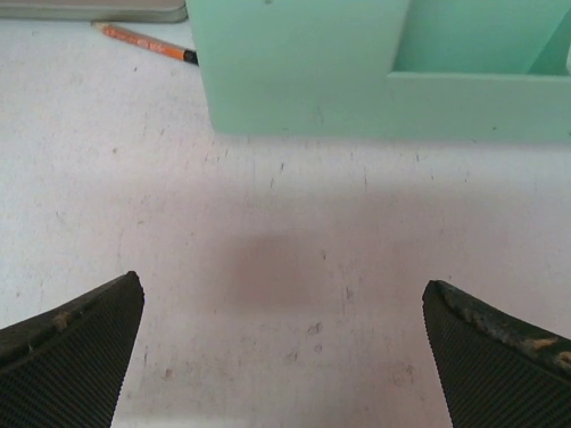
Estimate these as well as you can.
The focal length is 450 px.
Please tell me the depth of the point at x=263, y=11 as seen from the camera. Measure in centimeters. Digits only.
17.0

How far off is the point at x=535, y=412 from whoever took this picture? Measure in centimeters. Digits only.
8.2

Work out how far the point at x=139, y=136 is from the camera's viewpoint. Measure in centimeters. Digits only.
23.6

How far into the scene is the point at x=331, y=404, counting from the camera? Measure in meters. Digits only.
0.174

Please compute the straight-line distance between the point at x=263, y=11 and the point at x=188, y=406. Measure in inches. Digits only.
6.0

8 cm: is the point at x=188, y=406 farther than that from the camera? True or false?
true

